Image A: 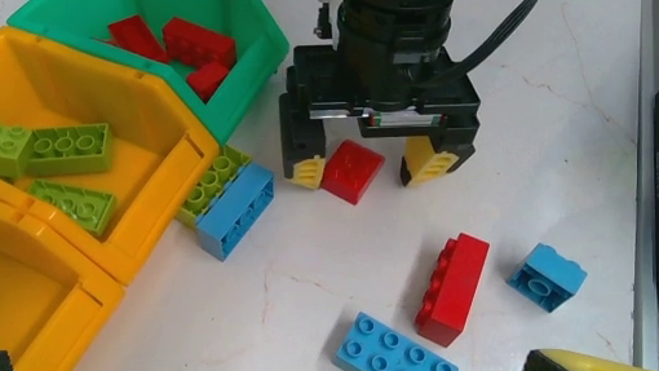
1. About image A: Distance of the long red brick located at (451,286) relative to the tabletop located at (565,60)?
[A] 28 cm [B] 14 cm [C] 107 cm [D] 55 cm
A
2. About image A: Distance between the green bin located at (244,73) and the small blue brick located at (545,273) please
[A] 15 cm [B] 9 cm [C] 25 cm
C
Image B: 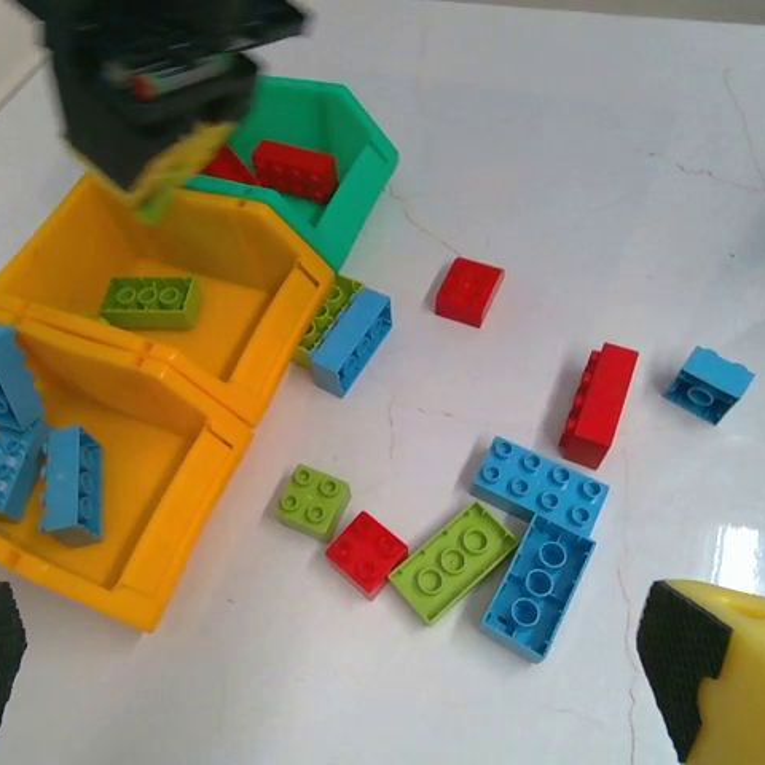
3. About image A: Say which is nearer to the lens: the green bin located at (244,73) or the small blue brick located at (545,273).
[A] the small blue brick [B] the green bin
A
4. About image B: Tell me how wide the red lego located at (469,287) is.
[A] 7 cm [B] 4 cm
B
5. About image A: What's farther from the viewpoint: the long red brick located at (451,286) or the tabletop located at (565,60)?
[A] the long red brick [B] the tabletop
B
